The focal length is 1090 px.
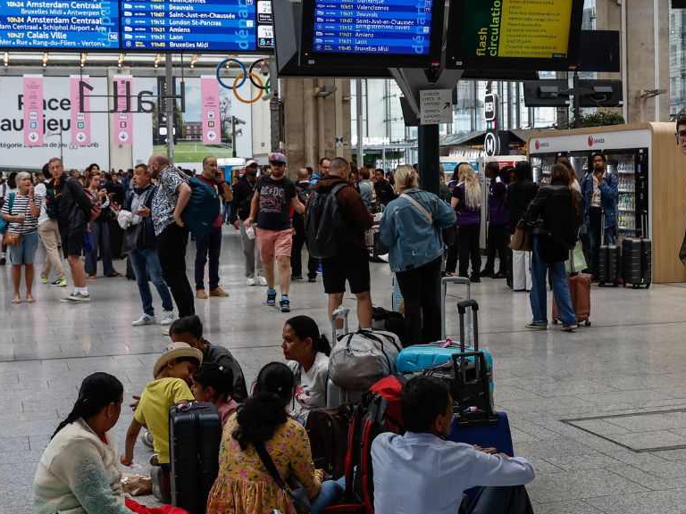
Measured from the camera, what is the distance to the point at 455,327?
10.8 m

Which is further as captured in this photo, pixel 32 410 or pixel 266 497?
pixel 32 410

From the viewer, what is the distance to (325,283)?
10120 millimetres

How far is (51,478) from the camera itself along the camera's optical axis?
421cm

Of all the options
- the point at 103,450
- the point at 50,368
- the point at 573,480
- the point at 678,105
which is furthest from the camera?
the point at 678,105

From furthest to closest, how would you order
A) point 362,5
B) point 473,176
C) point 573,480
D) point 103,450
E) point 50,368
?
point 473,176 → point 50,368 → point 362,5 → point 573,480 → point 103,450

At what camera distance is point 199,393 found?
215 inches

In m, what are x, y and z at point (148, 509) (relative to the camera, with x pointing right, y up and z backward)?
(-0.80, -1.04, -4.59)

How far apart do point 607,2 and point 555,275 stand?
48.5 feet

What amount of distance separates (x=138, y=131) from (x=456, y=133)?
15.5 m

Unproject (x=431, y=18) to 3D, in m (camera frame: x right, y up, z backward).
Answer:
(0.61, 1.65, -7.47)

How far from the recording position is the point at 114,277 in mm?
18277

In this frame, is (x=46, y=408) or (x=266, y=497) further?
(x=46, y=408)

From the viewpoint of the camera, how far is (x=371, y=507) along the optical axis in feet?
15.5

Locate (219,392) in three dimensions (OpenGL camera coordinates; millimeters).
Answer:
(-614, -672, -5481)

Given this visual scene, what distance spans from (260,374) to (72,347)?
19.0 ft

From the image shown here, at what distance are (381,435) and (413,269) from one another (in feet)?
15.3

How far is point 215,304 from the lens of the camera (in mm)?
13874

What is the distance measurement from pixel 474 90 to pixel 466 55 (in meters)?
44.6

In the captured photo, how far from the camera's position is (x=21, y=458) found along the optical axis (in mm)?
6315

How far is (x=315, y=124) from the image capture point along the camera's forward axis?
1146 inches

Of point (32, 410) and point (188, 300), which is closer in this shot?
point (32, 410)

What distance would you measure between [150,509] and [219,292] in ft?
33.8
